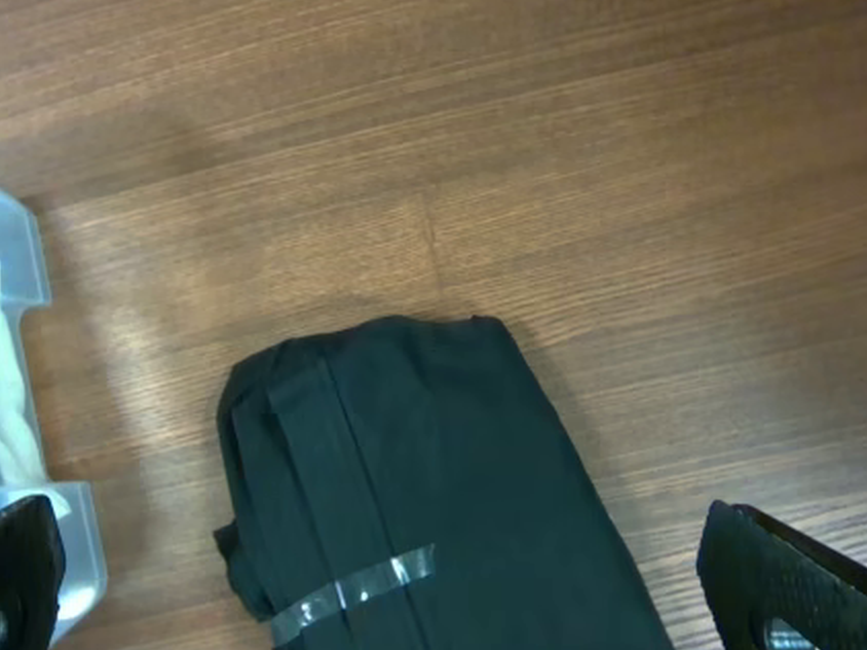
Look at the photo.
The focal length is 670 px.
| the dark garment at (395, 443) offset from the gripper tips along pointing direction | 0.185 m |
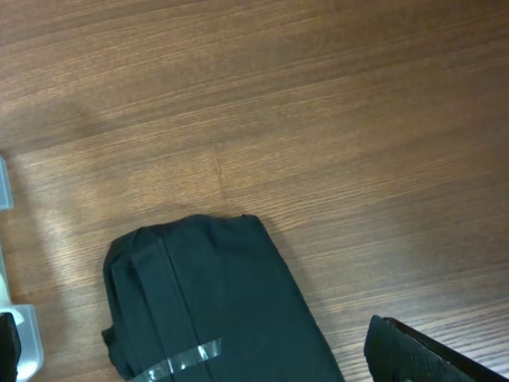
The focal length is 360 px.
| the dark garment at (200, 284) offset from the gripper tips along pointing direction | 0.183 m |
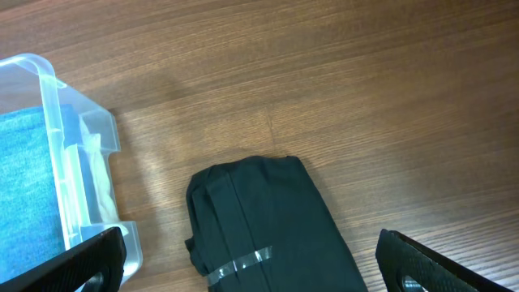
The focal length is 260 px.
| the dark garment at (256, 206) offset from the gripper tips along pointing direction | 0.183 m |
